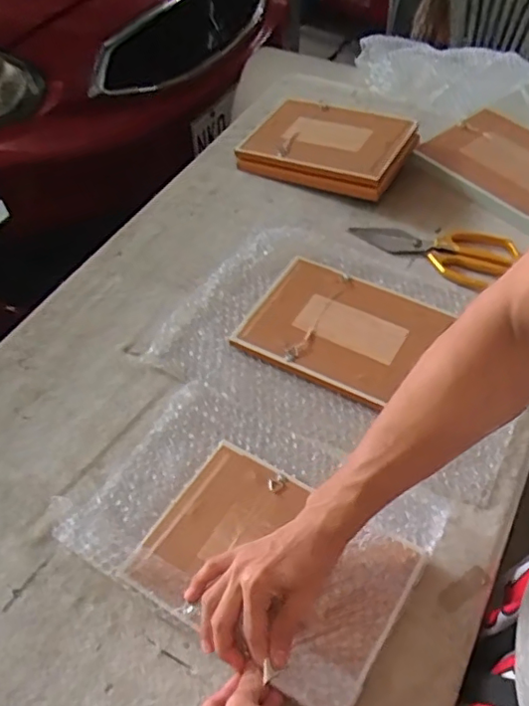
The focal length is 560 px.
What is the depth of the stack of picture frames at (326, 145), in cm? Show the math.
Endpoints: (253, 131), (403, 164)
True size ~ 23.2 cm
Size in pixels = sqrt((403 - 253)**2 + (164 - 131)**2) = 154 px
Depth = focal length * true size / size in pixels = 560 * 23.2 / 154 = 84.4 cm
